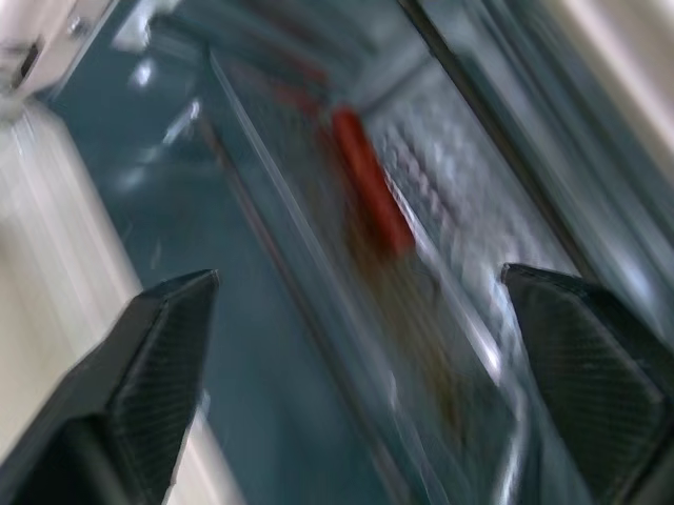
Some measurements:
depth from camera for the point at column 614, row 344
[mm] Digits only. 66
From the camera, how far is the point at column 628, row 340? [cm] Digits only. 6.5
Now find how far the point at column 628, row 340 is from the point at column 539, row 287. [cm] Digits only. 2.3
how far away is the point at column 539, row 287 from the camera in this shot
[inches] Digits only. 3.4
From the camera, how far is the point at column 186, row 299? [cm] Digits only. 8.1
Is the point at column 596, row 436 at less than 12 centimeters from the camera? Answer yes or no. yes
